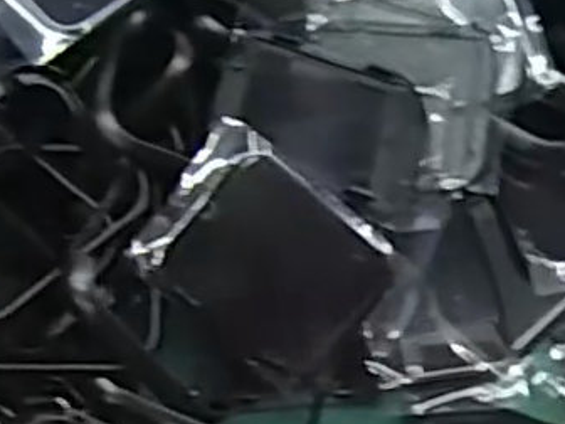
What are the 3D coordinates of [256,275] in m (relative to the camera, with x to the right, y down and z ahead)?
(-0.005, 0.011, 0.185)

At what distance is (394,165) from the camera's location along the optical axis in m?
0.198

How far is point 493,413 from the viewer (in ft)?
0.645

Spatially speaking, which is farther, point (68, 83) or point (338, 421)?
point (338, 421)

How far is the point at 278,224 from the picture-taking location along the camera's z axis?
0.612 feet

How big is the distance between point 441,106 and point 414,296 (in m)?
0.040

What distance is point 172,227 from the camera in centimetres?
18.1

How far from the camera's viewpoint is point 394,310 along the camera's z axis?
193 millimetres

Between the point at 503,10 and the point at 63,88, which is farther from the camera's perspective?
the point at 503,10

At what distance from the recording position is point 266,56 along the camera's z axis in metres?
0.201

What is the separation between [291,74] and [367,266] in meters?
0.041

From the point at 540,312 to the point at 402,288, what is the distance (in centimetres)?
3.5

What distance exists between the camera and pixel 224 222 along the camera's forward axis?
0.600 ft

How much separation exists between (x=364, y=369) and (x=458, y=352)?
0.019 metres

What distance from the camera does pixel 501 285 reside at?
0.210 m

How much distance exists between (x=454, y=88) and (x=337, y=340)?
5.7 centimetres

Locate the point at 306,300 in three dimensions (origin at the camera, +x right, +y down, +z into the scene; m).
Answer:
(0.004, 0.016, 0.189)

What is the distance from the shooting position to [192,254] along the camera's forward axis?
7.22 inches

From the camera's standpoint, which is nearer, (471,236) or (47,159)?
(47,159)

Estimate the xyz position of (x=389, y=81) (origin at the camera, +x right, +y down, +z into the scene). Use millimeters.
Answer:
(21, -26, 206)
